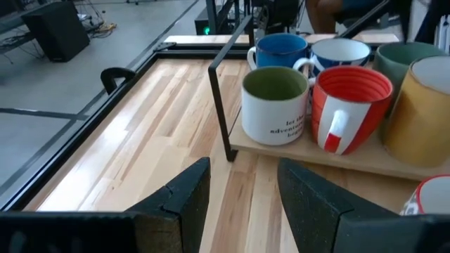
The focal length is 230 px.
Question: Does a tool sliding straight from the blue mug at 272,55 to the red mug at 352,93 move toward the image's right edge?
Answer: yes

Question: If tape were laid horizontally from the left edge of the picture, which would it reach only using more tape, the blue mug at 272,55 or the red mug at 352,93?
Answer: the red mug

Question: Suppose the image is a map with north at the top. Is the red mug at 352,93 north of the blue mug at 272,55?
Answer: no

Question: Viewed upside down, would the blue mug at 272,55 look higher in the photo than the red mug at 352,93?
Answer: no

